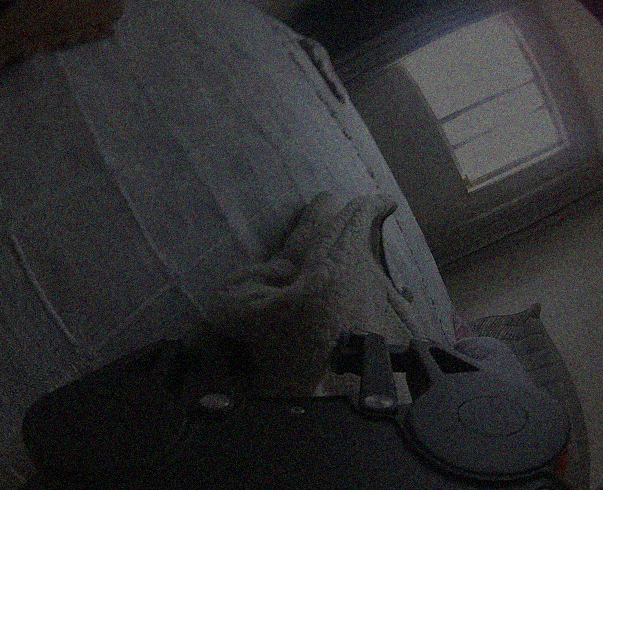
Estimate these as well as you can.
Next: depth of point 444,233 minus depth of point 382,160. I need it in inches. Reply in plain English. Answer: Along the optical axis, point 444,233 lies beyond point 382,160 by 36.2 in.
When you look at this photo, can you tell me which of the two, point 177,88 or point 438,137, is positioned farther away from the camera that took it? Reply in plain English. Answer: Of point 177,88 and point 438,137, the one sitting further away is point 438,137.
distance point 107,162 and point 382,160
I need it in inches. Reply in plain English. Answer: As the crow flies, point 107,162 to point 382,160 is 51.7 in.
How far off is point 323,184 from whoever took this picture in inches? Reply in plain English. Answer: Point 323,184 has a depth from the camera of 15.3 in.
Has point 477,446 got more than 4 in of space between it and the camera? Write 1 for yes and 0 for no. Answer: 0
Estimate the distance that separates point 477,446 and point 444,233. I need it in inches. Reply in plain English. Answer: The distance from point 477,446 to point 444,233 is 98.1 in.
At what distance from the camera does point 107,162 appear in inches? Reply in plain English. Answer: The camera is separated from point 107,162 by 5.0 in.
